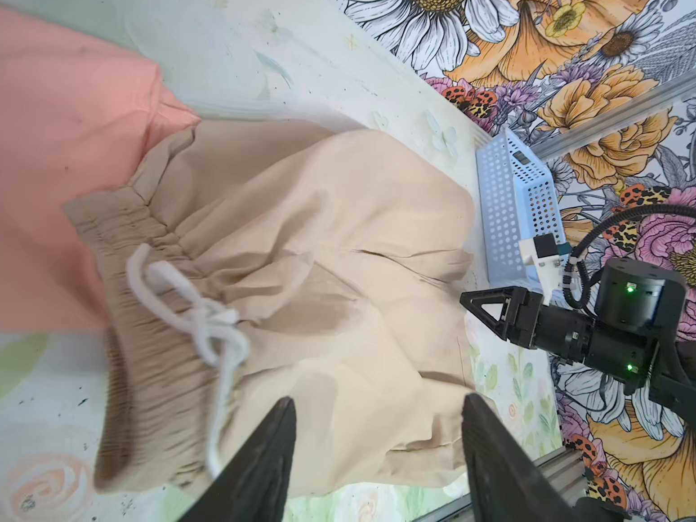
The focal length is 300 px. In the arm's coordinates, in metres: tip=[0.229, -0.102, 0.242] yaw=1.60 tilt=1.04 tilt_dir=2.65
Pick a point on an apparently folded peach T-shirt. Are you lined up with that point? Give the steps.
Apparently folded peach T-shirt: pixel (31, 170)
Spot straight below the gripper: (200, 392)
Offset right in the image: about -0.135 m
Offset up in the image: about 0.136 m
Image right, in the arm's axes = (cos(yaw), sin(yaw)) = (cos(1.60), sin(1.60)) = (-0.029, 1.000)
Image up, in the arm's axes = (-sin(yaw), cos(yaw)) = (-1.000, -0.029)
Move = offset right * image right + offset up * image up = -0.135 * (-0.029, 1.000) + 0.136 * (-1.000, -0.029) = (-0.132, -0.139) m
New position = tip + move = (0.229, -0.102) + (-0.132, -0.139) = (0.097, -0.241) m
Length of the move = sqrt((-0.132)^2 + (-0.139)^2) = 0.192 m
Lined up (within 0.02 m)? 0.192 >= 0.02, so no
